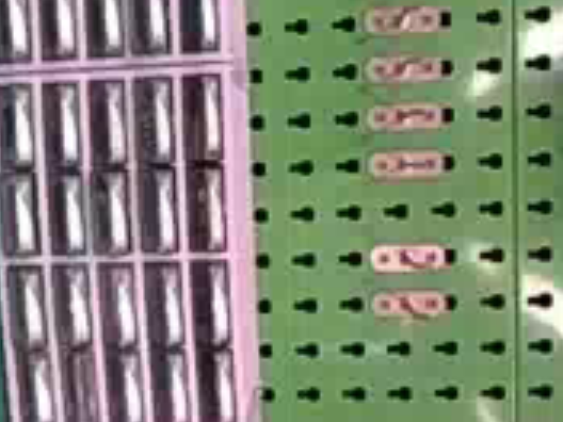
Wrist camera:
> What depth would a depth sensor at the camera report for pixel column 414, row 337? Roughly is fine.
~751 mm.
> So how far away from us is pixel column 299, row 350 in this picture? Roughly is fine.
~766 mm.
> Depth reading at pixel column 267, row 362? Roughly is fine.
~763 mm.
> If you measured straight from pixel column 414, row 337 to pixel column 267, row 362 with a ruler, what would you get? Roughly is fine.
~163 mm.
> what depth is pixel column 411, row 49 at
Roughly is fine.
~730 mm.
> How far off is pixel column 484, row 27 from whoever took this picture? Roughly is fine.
~724 mm.
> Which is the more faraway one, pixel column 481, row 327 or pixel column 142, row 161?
Pixel column 481, row 327.
